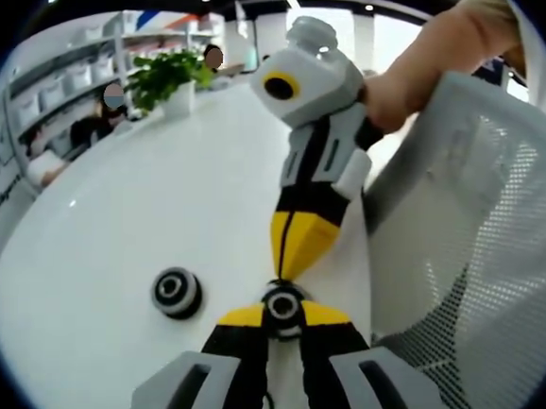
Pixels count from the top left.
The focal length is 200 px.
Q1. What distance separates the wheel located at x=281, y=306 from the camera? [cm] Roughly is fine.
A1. The distance from the camera to the wheel located at x=281, y=306 is 12 centimeters.

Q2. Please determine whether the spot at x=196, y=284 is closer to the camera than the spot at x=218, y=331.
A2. Nope.

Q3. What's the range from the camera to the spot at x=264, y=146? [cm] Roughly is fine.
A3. In camera coordinates, the spot at x=264, y=146 has a depth of 35 centimeters.

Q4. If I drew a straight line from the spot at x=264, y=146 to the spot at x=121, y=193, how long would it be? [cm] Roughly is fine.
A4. The 3D distance between the spot at x=264, y=146 and the spot at x=121, y=193 comes to 28 centimeters.

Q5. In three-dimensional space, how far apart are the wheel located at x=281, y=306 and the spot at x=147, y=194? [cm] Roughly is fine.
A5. The wheel located at x=281, y=306 and the spot at x=147, y=194 sit about 27 centimeters from each other.

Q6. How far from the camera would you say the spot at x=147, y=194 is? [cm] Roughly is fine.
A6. Relative to the camera, the spot at x=147, y=194 sits at a depth of 27 centimeters.

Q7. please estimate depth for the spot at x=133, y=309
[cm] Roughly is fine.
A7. Seen from the camera, the spot at x=133, y=309 lies at a depth of 13 centimeters.

